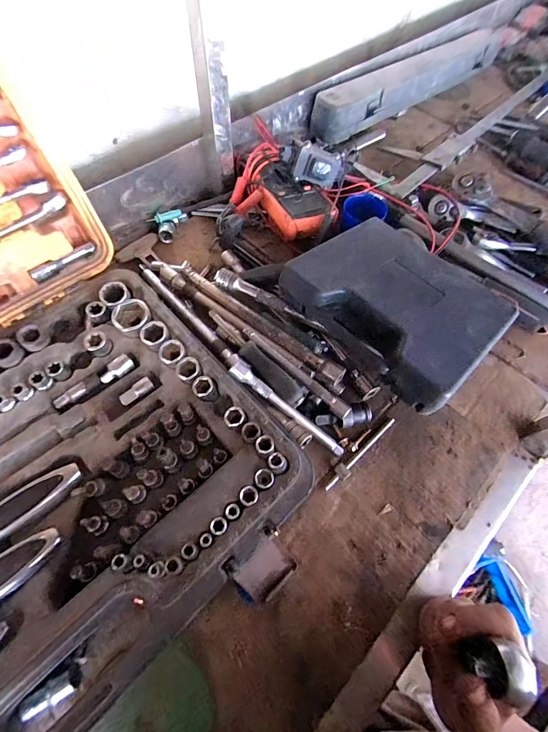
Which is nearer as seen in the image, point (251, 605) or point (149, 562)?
point (149, 562)

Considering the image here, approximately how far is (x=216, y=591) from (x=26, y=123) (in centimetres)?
48.6

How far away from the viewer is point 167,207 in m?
0.52

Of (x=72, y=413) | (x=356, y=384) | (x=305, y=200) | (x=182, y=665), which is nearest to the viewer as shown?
(x=182, y=665)

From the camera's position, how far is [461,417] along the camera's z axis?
1.277 ft

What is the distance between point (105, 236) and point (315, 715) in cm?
52.8

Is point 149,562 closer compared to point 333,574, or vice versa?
point 149,562

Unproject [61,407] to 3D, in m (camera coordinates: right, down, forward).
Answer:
(-0.227, 0.044, 0.352)

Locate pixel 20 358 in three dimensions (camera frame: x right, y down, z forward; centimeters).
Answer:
(-28.2, -0.8, 36.6)

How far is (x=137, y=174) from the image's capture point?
0.45 meters

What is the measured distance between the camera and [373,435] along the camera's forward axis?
37.6cm

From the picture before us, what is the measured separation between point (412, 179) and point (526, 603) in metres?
1.67

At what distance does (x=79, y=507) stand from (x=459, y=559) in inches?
14.64

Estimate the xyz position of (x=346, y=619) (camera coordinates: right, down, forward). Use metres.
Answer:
(0.066, 0.232, 0.303)

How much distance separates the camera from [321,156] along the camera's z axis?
500mm

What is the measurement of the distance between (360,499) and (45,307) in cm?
42.0

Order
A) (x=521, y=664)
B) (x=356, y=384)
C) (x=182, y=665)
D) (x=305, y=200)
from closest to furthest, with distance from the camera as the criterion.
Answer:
1. (x=521, y=664)
2. (x=182, y=665)
3. (x=356, y=384)
4. (x=305, y=200)

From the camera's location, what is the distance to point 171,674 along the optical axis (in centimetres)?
27.8

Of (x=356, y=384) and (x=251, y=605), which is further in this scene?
(x=356, y=384)

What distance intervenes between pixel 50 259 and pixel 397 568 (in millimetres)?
503

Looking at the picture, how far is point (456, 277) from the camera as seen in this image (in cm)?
43.1

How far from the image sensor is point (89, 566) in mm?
279

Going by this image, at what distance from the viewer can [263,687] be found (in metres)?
0.28
